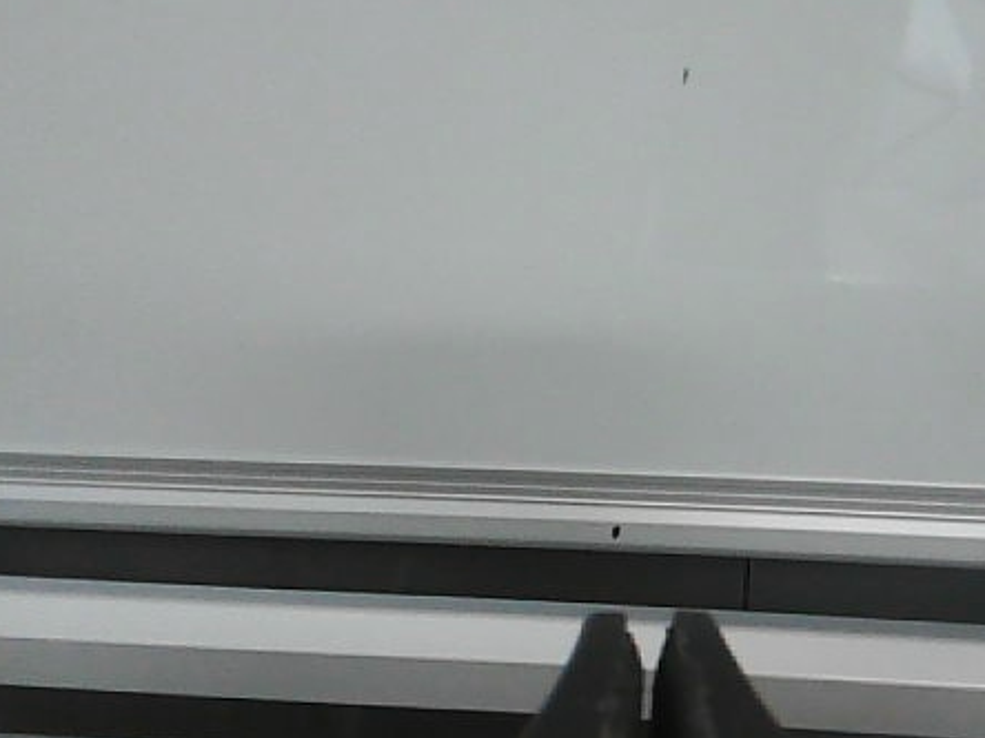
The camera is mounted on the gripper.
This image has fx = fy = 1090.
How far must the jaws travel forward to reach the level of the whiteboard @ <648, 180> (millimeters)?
109 mm.
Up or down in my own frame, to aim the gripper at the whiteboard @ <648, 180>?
Up.
